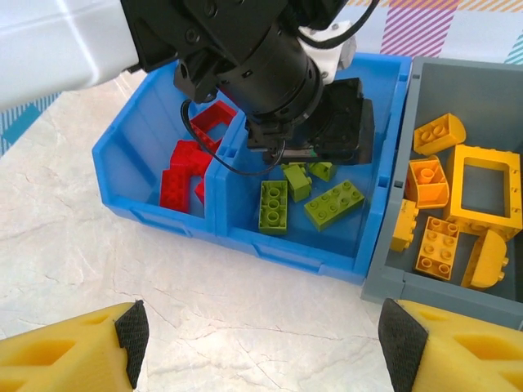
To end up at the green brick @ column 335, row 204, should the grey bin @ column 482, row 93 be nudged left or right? left
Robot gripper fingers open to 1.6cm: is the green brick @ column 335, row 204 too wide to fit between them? Yes.
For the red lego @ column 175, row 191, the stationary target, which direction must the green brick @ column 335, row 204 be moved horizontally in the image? left
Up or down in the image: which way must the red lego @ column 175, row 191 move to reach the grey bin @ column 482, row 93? up
